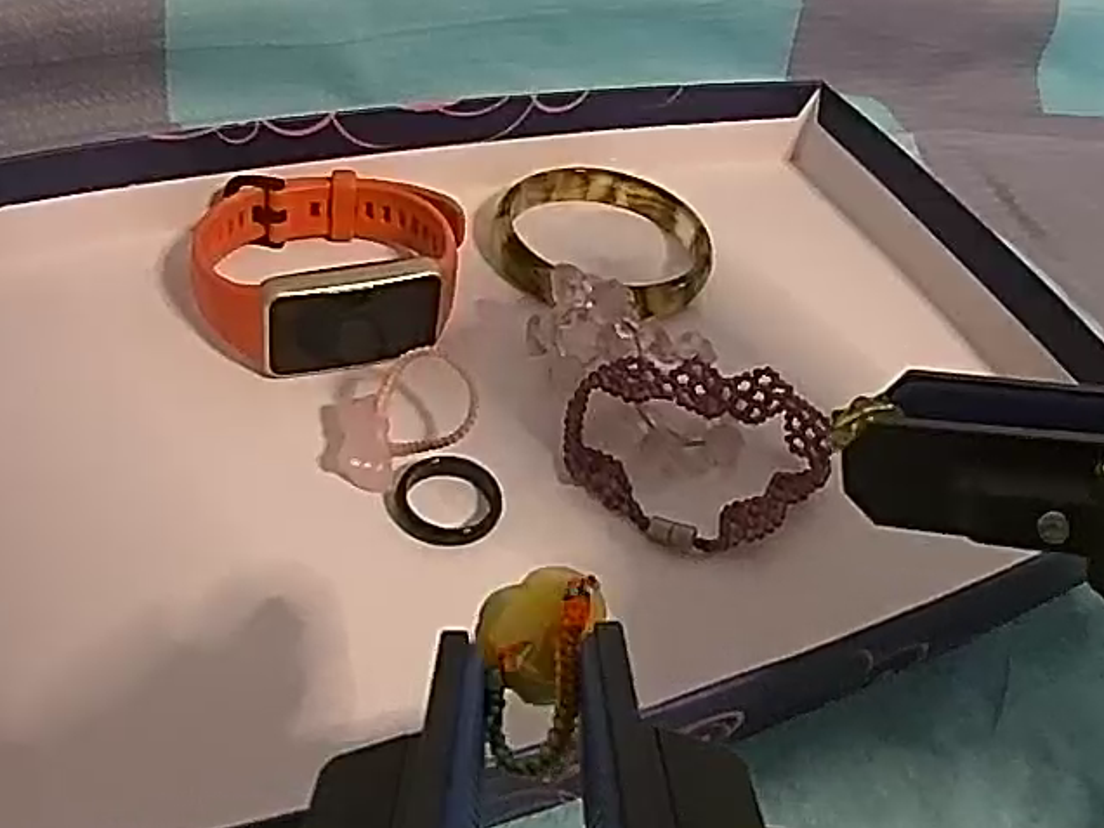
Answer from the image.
Would it be a mistake to describe the orange watch as being to the left of the yellow charm in this photo? -> no
If this image had been mistakenly mirrored left-to-right, on which side of the orange watch would the yellow charm appear, left or right? -> left
Moving straight from the camera at a steady speed, which of the orange watch or the yellow charm would be reached later? -> the orange watch
If your eyes travel up the frame, which of the orange watch or the yellow charm is the final one they meet? -> the orange watch
Stretching a string straight from the camera to each, which of the orange watch or the yellow charm needs less string? -> the yellow charm
